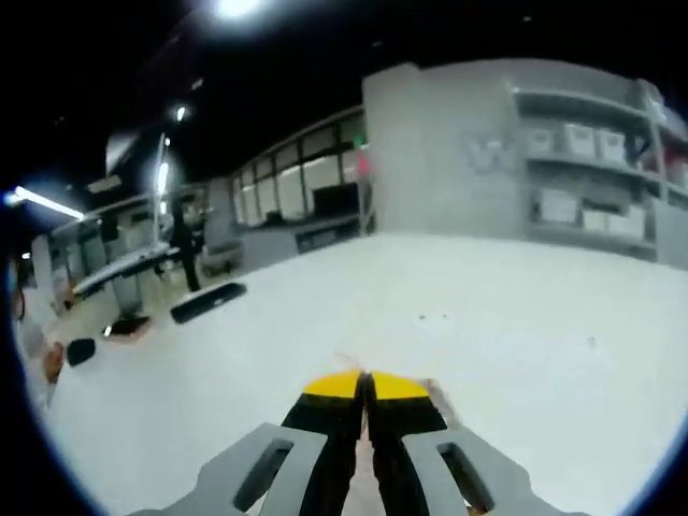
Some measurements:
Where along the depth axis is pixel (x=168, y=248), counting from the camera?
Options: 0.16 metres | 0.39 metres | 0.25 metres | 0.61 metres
0.39 metres
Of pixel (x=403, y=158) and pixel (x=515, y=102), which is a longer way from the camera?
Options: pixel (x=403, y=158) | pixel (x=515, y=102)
pixel (x=403, y=158)
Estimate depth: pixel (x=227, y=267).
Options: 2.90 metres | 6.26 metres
2.90 metres
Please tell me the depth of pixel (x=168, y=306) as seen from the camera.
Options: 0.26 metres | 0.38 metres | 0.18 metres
0.38 metres
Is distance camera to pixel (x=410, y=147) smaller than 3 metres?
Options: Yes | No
Yes
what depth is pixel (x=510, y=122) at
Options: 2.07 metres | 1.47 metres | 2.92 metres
1.47 metres
